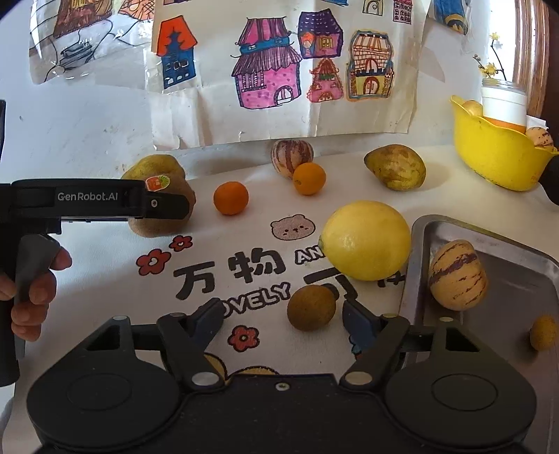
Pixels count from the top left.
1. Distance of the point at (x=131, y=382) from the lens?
Approx. 4.9 centimeters
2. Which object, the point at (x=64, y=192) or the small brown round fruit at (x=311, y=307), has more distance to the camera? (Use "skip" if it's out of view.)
The small brown round fruit at (x=311, y=307)
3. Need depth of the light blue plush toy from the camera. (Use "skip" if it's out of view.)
skip
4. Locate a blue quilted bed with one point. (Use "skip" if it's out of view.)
skip
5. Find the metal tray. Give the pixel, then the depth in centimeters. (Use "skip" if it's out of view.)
(x=454, y=221), 21.4 centimeters
